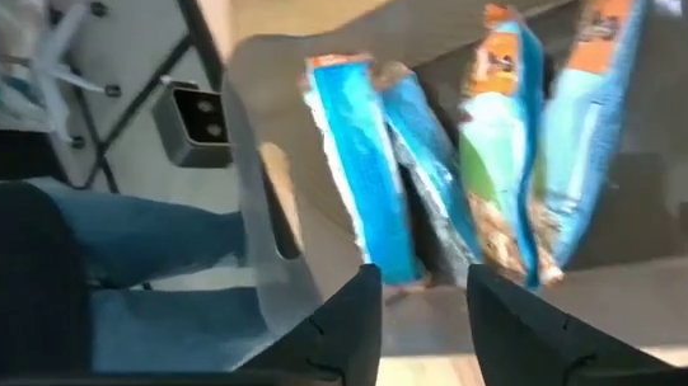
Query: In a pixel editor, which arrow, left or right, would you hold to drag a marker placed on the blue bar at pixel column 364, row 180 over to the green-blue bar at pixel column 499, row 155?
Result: right
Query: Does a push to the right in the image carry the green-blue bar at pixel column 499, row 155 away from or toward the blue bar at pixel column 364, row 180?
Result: away from
